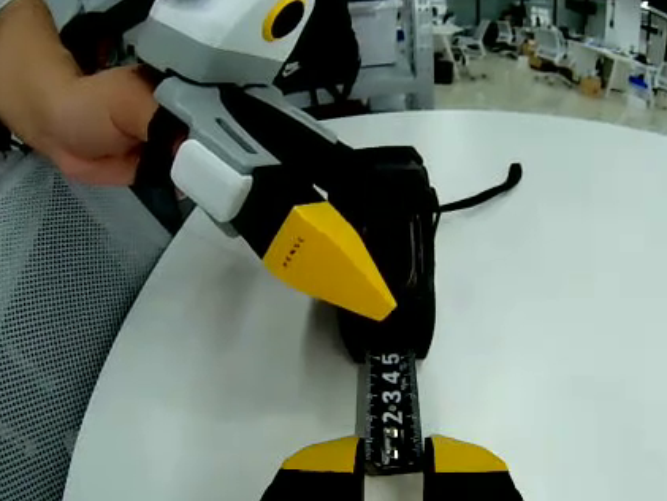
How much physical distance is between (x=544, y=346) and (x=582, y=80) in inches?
182.15

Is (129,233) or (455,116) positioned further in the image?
(455,116)

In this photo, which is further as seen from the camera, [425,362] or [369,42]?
[369,42]

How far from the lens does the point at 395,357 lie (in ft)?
0.465

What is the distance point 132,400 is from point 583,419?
0.253 metres

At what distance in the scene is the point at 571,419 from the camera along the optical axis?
0.371ft

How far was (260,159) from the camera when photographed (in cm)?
11.7

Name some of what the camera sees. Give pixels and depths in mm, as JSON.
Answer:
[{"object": "blade", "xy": [392, 411], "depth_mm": 115}]

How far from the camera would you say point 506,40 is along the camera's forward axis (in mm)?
3799

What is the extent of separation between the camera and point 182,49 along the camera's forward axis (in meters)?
0.106

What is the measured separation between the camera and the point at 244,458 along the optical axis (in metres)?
0.134

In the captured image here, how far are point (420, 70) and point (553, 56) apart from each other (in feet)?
13.816

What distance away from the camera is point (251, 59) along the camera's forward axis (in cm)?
13.7

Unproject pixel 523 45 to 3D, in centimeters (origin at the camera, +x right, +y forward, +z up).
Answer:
(253.2, 358.2, 303.8)

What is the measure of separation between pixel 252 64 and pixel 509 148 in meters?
0.304

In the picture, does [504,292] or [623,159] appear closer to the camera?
[504,292]

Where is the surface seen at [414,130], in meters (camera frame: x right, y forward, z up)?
(0.098, 0.399, 0.154)

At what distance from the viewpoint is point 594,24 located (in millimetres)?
3051
